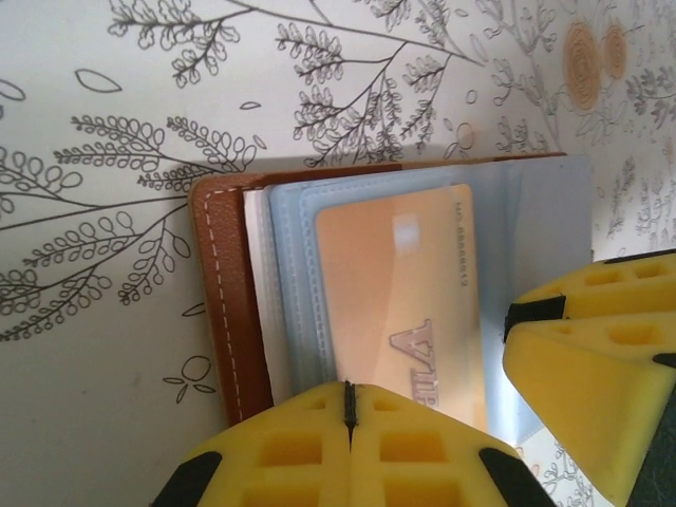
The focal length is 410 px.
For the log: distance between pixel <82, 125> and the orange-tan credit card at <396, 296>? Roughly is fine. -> Approx. 3 inches
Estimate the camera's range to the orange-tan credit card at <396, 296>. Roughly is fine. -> Approx. 4 inches
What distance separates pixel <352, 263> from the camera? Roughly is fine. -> Approx. 4 inches
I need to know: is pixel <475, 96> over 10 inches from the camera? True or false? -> False
